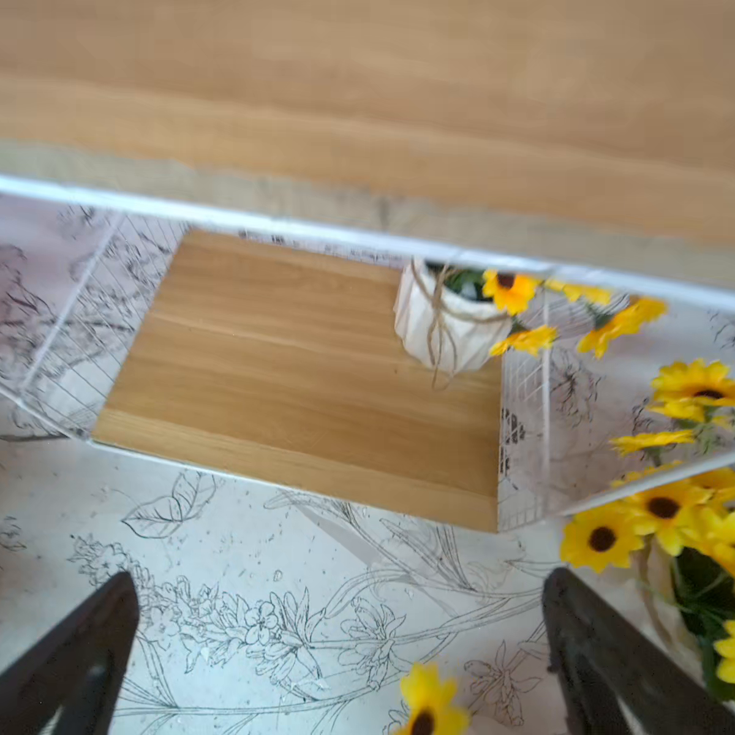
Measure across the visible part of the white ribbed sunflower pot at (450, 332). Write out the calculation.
Physical size ≈ 7.7 cm
Opposite edges: (397, 297), (489, 353)
Size in the image = sqrt((489 - 397)^2 + (353 - 297)^2) = 108 px
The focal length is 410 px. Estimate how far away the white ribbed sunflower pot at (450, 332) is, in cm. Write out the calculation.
Distance from the camera = focal length * physical size / size in the image = 410 * 7.7 / 108 = 29.2 cm
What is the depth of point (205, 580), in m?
0.27
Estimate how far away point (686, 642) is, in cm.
19.4
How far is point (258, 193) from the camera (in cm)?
7.3
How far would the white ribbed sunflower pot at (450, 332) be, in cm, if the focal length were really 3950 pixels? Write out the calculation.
Distance from the camera = focal length * physical size / size in the image = 3950 * 7.7 / 108 = 281.6 cm
